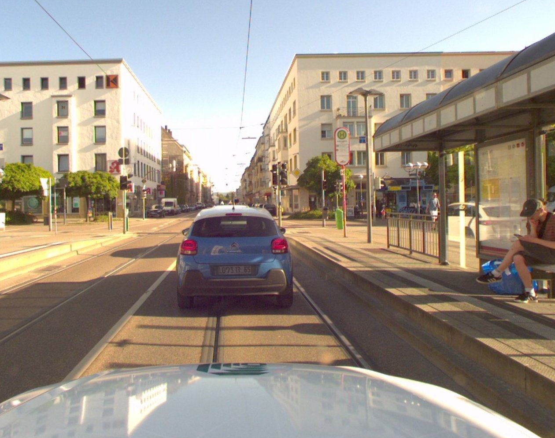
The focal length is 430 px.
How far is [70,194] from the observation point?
123 feet

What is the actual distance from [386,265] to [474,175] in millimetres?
2133

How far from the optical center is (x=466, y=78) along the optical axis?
5.86m

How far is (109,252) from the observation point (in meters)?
13.7

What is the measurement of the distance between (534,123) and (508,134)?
65 centimetres

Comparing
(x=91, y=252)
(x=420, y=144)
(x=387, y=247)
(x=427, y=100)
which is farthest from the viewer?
(x=91, y=252)

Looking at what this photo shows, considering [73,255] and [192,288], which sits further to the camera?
[73,255]

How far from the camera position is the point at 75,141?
149 ft

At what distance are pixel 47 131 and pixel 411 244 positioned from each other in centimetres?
4659

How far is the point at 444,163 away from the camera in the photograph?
28.9 ft

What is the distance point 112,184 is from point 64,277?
1272 inches

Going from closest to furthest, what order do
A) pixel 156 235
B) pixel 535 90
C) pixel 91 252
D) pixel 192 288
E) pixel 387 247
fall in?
1. pixel 535 90
2. pixel 192 288
3. pixel 387 247
4. pixel 91 252
5. pixel 156 235

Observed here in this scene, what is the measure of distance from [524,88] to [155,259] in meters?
9.59

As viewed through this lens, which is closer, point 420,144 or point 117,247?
point 420,144

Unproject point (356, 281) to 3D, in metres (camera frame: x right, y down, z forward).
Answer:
(1.26, 1.03, 7.40)

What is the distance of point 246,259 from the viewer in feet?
19.5

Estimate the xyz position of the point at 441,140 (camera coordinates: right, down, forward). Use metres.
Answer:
(3.14, -1.54, 8.81)

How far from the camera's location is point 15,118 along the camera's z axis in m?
44.6

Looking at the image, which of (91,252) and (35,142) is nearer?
(91,252)

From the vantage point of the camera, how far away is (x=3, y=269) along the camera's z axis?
28.8 feet

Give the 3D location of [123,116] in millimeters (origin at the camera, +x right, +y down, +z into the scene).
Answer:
(-17854, -11608, 46878)

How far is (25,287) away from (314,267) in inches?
235

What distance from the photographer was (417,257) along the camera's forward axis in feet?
31.9
